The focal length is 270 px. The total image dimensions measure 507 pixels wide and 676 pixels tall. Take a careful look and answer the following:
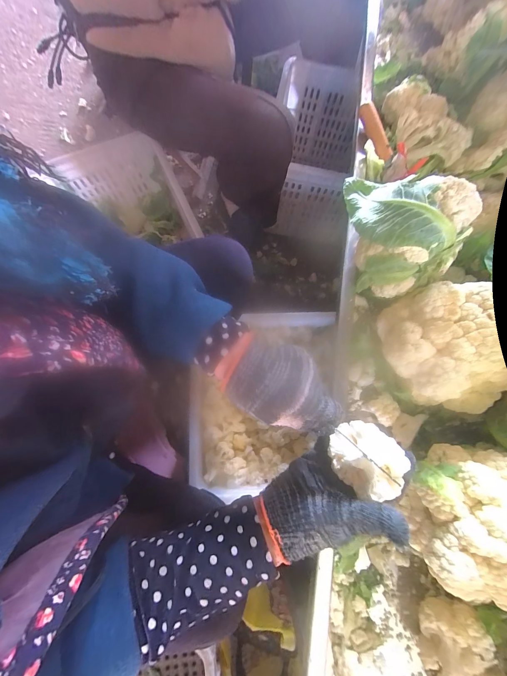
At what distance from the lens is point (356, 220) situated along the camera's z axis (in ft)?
1.155

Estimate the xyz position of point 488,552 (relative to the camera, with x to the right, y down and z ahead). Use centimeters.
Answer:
(23.4, 21.2, 26.6)

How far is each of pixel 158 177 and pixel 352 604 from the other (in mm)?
970

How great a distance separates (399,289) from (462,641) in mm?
413

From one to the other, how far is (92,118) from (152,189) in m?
0.627

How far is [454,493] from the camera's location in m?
0.288

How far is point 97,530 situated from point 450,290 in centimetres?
43.0

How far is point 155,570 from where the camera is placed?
0.250 metres

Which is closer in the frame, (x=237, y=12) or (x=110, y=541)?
(x=110, y=541)

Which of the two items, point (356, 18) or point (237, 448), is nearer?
point (237, 448)

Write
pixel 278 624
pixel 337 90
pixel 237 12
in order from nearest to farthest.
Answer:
pixel 278 624
pixel 237 12
pixel 337 90

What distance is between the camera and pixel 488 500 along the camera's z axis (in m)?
0.280

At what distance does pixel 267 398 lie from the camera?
24.7cm

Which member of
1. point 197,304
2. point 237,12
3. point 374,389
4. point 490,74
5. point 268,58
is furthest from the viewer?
point 268,58

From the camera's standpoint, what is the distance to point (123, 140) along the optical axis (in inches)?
26.37

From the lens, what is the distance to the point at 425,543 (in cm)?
30.4

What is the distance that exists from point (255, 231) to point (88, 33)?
1.763 ft

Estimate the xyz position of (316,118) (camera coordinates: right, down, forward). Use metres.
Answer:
(0.197, -0.686, 0.838)

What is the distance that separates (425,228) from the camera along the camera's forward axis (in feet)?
0.990

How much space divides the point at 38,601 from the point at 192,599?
0.157 m

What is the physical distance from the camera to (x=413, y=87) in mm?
462

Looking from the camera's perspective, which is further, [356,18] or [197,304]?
[356,18]

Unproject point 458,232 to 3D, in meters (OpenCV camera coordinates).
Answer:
(0.242, -0.125, 0.315)
